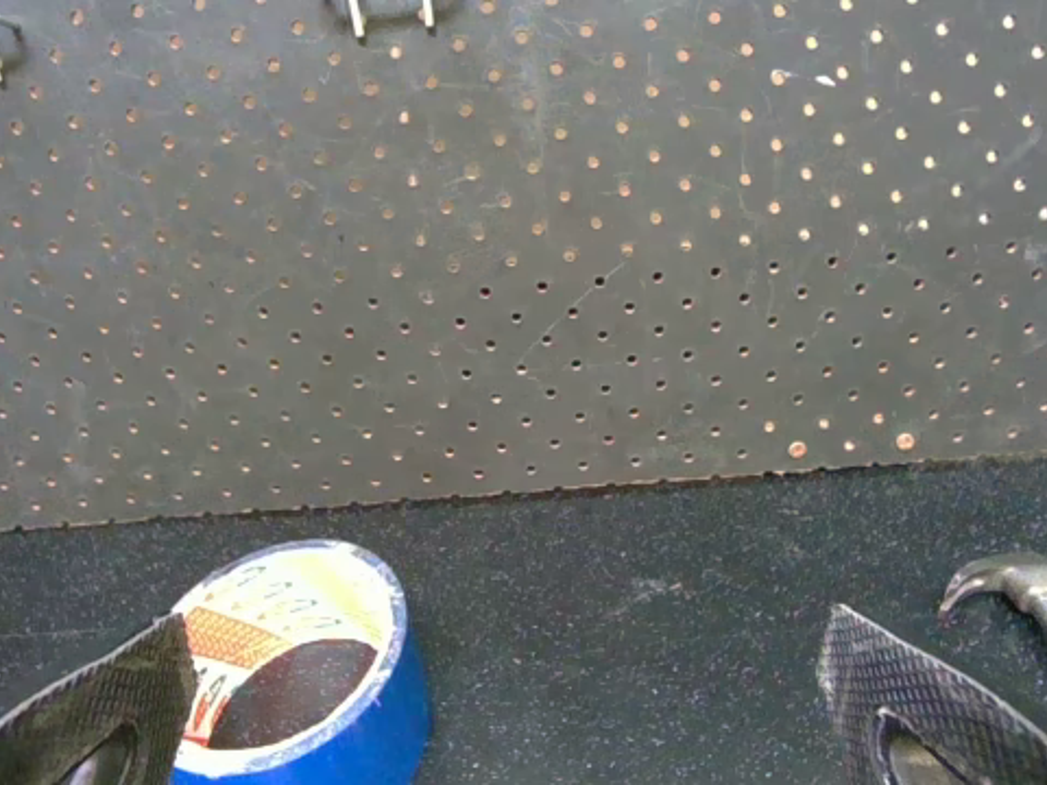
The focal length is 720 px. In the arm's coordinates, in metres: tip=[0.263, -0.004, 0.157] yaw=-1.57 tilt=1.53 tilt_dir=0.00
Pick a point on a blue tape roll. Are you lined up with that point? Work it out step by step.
Blue tape roll: at (363, 749)
Spot straight below the gripper: below the picture
Error right in the picture ≈ -0.053 m
Error up in the picture ≈ 0.055 m
Picture right, in the arm's axes = (cos(yaw), sin(yaw)) = (cos(-1.57), sin(-1.57)) = (0.001, -1.000)
Picture up, in the arm's axes = (-sin(yaw), cos(yaw)) = (1.000, 0.001)
Move = error right × picture right + error up × picture up = -0.053 × (0.001, -1.000) + 0.055 × (1.000, 0.001) = (0.055, 0.053) m
New position = tip + move = (0.263, -0.004) + (0.055, 0.053) = (0.318, 0.049) m
Distance to move = √(0.055² + 0.053²) = 0.076 m
Lined up (within 0.02 m)? 0.076 ≥ 0.02, so no
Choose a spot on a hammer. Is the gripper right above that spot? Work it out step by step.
Hammer: at (1037, 578)
Spot straight below the gripper: below the picture
Error right in the picture ≈ 0.182 m
Error up in the picture ≈ 0.124 m
Picture right, in the arm's axes = (cos(yaw), sin(yaw)) = (cos(-1.57), sin(-1.57)) = (0.001, -1.000)
Picture up, in the arm's axes = (-sin(yaw), cos(yaw)) = (1.000, 0.001)
Move = error right × picture right + error up × picture up = 0.182 × (0.001, -1.000) + 0.124 × (1.000, 0.001) = (0.124, -0.182) m
New position = tip + move = (0.263, -0.004) + (0.124, -0.182) = (0.387, -0.186) m
Distance to move = √(0.124² + (-0.182)²) = 0.220 m
Lined up (within 0.02 m)? 0.220 ≥ 0.02, so no
